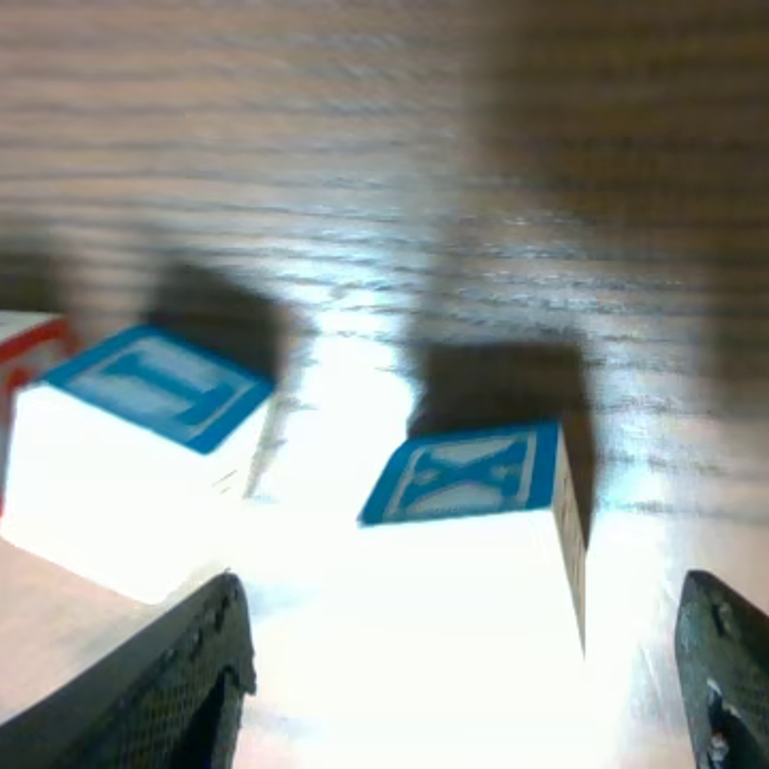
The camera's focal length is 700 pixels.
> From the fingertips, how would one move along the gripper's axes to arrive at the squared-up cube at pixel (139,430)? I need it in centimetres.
To get to the squared-up cube at pixel (139,430): 4.8 cm left, 2.1 cm up and 2.0 cm forward.
